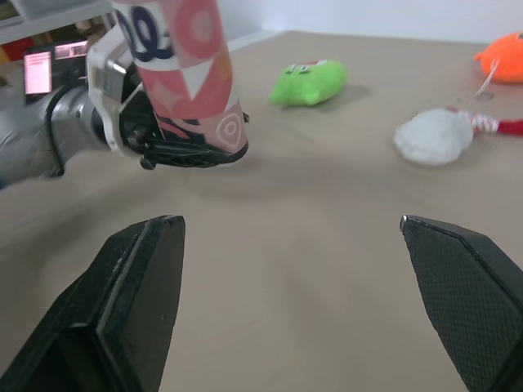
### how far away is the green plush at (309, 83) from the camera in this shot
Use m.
The camera is 0.432 meters from the green plush at (309, 83).

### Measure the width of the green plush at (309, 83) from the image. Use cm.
5.5 centimeters

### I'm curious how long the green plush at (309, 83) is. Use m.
Roughly 0.107 meters at its longest.

